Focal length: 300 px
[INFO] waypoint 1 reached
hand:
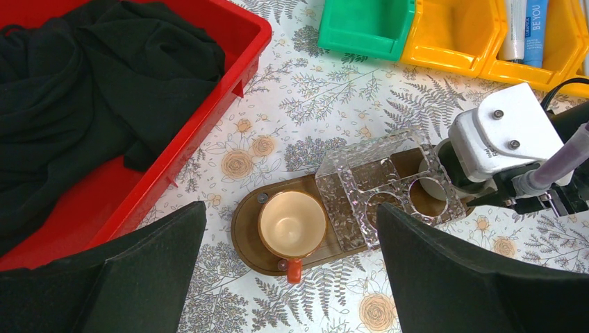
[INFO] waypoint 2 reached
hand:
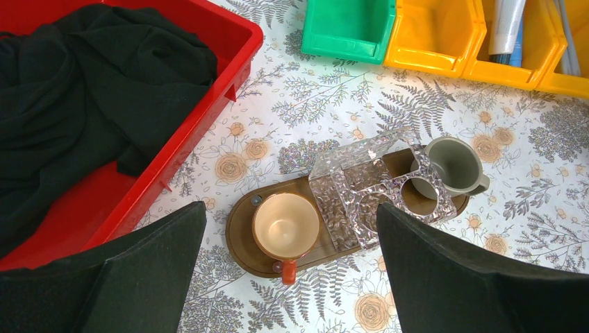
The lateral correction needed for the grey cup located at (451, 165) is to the right.
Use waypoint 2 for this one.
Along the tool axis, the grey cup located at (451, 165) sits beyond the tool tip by 15.4 cm.
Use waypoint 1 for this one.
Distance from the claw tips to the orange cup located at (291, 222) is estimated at 13.4 cm.
